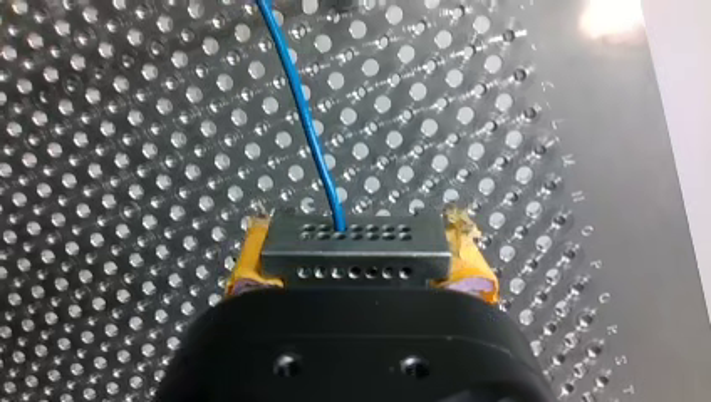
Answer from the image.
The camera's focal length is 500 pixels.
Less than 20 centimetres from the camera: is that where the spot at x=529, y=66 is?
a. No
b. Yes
a
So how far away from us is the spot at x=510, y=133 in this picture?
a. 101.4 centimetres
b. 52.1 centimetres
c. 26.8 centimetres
c
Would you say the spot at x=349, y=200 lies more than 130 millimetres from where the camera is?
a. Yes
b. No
a
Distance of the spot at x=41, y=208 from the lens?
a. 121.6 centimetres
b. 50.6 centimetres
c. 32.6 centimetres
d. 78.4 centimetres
c
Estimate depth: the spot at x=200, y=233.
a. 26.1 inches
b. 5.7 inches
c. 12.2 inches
c
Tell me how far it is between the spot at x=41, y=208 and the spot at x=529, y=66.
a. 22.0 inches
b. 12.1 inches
b
